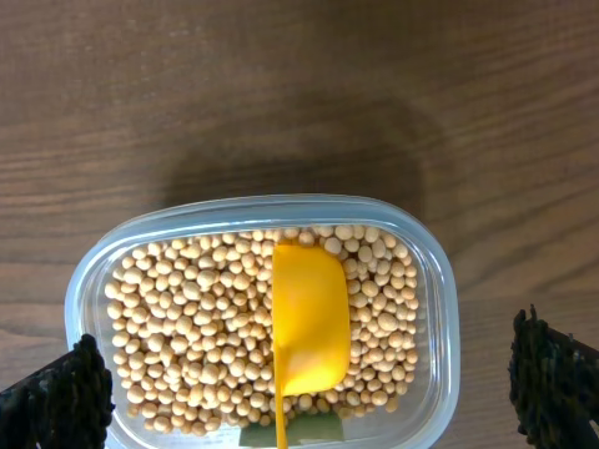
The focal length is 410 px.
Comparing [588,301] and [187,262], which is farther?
[588,301]

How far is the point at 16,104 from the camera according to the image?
0.224 m

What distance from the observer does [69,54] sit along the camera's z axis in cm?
21.9

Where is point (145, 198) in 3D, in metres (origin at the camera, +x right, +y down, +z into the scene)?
(-0.088, -0.015, 0.230)

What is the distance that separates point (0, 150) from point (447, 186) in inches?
10.02

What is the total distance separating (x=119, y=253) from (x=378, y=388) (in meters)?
0.130

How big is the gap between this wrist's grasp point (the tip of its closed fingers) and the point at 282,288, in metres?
0.071

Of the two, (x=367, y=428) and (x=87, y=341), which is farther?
(x=367, y=428)

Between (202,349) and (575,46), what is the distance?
24.8 cm

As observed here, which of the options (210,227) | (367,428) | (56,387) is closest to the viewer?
(56,387)

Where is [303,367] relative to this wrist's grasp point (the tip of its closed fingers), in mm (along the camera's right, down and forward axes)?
(3, 24, 69)

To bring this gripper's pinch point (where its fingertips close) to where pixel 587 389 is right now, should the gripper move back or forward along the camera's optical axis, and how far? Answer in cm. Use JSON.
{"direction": "back", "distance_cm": 2.4}

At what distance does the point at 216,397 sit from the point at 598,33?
0.890ft

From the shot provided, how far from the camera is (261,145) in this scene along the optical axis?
225mm

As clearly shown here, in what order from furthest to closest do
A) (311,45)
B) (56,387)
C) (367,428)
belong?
(311,45)
(367,428)
(56,387)

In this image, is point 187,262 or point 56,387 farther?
point 187,262

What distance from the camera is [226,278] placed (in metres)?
0.179

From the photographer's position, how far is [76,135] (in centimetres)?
22.6

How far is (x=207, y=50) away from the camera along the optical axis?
0.717 feet

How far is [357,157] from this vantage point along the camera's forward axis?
0.226 metres

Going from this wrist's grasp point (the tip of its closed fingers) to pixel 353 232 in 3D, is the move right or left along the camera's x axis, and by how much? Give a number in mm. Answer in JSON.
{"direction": "right", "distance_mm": 24}

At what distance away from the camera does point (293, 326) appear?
0.163m

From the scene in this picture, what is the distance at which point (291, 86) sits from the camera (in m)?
0.221

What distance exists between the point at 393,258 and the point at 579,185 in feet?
0.432

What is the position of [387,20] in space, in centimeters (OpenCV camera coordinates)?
(4.7, -11.0, 21.6)

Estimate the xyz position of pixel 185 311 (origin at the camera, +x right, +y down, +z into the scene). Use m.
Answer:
(-0.050, 0.038, 0.178)

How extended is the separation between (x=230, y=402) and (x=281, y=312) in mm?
58
